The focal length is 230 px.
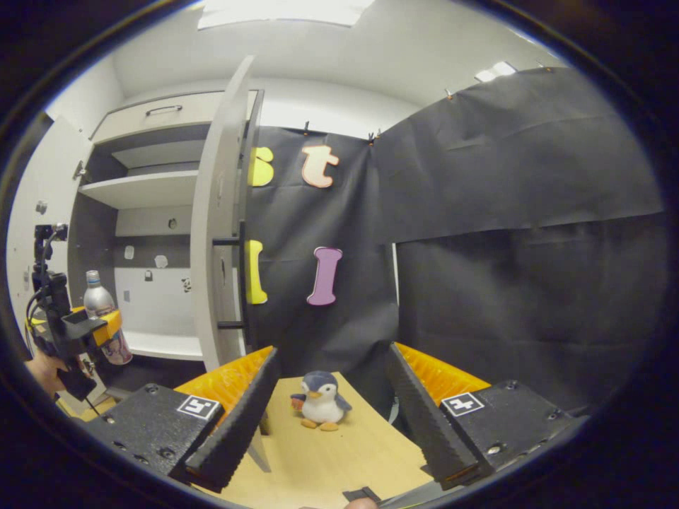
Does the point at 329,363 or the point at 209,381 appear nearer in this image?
the point at 209,381

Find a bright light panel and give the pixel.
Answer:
(284, 10)

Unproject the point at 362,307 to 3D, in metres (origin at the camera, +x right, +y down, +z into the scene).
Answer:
(0.104, 0.268, 0.969)

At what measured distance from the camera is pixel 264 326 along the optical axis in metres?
0.83

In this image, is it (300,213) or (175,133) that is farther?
(300,213)

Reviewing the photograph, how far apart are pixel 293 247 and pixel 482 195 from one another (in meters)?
0.73

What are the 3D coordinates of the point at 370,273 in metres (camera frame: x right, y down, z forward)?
(0.141, 0.094, 0.993)

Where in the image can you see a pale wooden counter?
(327, 452)

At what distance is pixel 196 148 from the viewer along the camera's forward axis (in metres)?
0.49

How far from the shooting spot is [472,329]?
634 mm

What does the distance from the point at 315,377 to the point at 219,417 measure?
541mm

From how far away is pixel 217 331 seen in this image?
18.8 centimetres

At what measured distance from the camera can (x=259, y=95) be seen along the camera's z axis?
1.389 ft

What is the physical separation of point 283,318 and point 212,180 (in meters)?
0.79

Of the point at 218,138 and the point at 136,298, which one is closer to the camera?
the point at 218,138

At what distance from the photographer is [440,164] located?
70.3 centimetres

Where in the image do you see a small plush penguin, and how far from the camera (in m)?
(321, 400), 0.504 m

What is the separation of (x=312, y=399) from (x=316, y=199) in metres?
0.85

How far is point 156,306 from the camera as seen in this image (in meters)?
0.48

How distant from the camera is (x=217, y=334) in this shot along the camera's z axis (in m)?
0.18
